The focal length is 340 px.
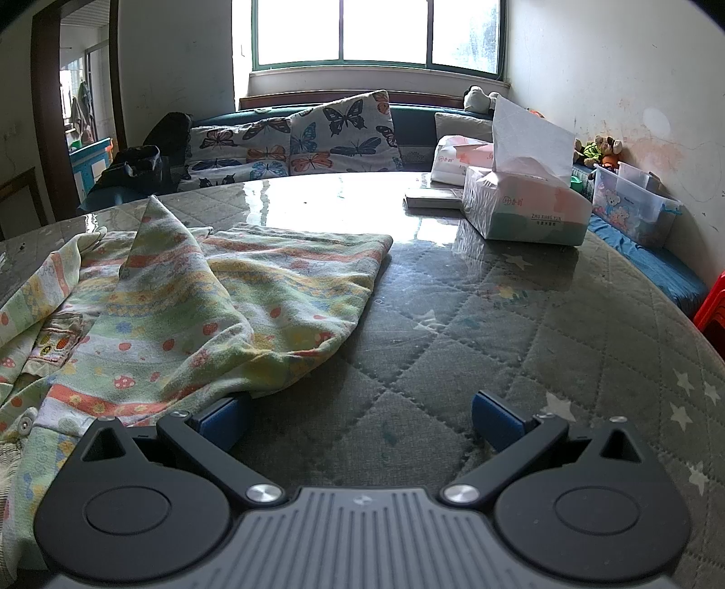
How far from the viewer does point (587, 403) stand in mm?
154

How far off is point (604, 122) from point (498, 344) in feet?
6.96

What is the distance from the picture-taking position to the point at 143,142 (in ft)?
4.82

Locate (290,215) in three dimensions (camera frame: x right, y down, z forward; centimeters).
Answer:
(-7.9, -10.8, 35.4)

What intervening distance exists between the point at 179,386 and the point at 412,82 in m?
2.81

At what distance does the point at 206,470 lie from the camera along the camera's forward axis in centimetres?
6.1

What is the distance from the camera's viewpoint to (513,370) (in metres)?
0.18

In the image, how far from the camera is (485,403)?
4.87 inches

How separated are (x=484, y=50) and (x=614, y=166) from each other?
177.4 centimetres

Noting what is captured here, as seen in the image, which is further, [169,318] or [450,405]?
[169,318]

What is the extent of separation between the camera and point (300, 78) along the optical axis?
207.6 centimetres

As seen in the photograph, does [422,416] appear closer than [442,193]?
Yes

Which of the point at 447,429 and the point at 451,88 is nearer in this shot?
the point at 447,429

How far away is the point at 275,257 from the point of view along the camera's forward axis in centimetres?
26.7

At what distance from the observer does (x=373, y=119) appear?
1.62 m

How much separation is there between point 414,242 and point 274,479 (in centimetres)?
23.6

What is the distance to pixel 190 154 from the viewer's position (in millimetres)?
1549

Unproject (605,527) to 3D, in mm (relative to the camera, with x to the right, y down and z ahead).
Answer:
(41, 36, 37)

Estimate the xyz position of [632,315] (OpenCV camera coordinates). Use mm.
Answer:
(231, 1, 218)

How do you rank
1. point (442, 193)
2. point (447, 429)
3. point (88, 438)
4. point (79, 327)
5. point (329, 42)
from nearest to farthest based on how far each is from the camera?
1. point (88, 438)
2. point (447, 429)
3. point (79, 327)
4. point (442, 193)
5. point (329, 42)

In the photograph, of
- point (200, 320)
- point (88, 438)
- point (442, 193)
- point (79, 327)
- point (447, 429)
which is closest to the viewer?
point (88, 438)

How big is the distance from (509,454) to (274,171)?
1.74m

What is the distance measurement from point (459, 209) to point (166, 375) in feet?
1.13
